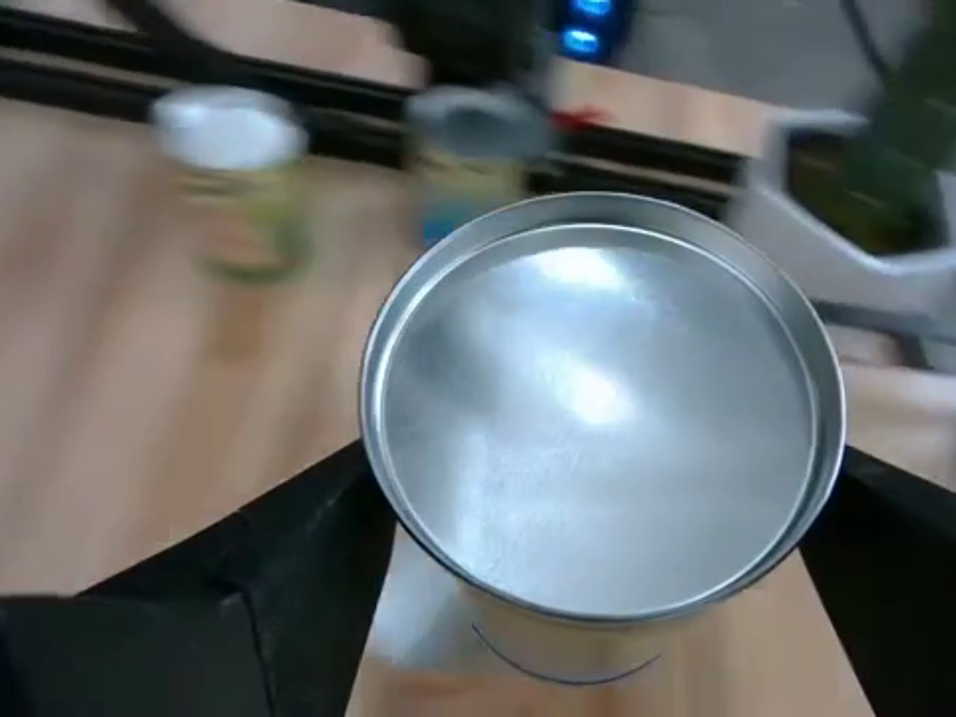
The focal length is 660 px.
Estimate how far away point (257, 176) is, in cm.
35.2
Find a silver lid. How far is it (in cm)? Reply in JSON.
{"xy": [602, 391], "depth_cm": 9.8}
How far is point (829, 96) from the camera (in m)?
2.189
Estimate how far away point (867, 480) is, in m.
0.085
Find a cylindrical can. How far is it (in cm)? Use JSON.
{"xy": [230, 132], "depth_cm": 35.0}
